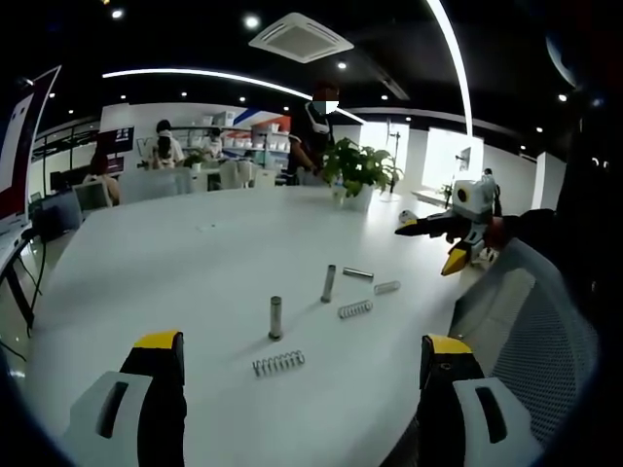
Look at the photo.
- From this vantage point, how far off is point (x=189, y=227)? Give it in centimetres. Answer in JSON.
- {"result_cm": 52.4}
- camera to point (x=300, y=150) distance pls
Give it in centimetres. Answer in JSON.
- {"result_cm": 153.5}
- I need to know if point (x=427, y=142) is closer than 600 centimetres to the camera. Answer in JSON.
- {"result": true}
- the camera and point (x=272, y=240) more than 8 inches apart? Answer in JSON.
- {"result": true}
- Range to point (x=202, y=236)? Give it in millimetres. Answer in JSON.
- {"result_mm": 469}
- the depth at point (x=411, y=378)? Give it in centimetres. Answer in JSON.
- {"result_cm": 17.0}
